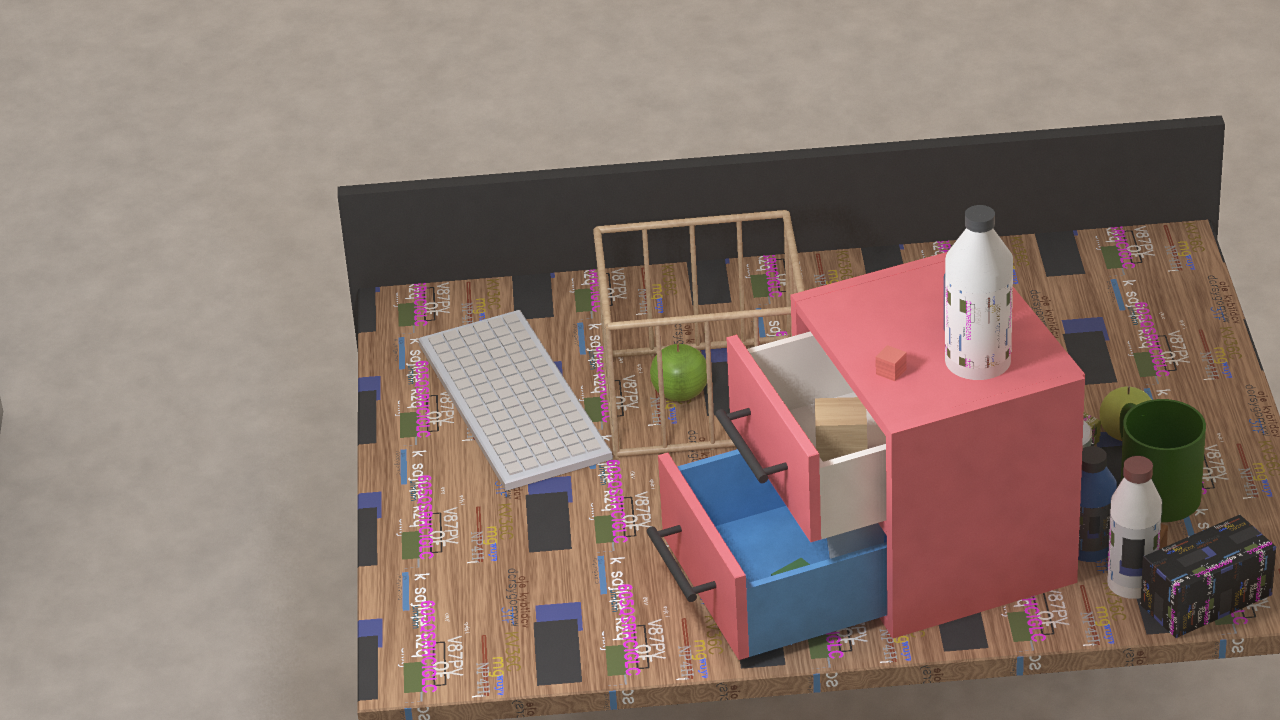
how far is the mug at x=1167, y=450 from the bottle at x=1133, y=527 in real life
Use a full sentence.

In the real scene, the bottle at x=1133, y=527 and the mug at x=1167, y=450 are separated by 0.4 ft, point to point.

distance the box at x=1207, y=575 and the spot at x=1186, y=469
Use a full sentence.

The vector from the box at x=1207, y=575 to the spot at x=1186, y=469 has a length of 0.6 ft.

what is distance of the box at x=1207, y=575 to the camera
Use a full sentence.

In camera coordinates, the box at x=1207, y=575 has a depth of 11.4 ft.

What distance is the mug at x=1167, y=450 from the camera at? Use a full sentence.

The mug at x=1167, y=450 appears at a camera distance of 11.8 ft.

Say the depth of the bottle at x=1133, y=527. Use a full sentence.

The camera's distance to the bottle at x=1133, y=527 comes out to 11.5 ft.

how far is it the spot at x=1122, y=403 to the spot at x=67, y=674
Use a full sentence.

The spot at x=67, y=674 lies at a distance from the spot at x=1122, y=403 of about 5.1 ft.

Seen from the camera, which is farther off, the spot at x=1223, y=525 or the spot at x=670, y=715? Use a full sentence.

In this photo, of the spot at x=1223, y=525 and the spot at x=670, y=715, the more distant one is the spot at x=670, y=715.

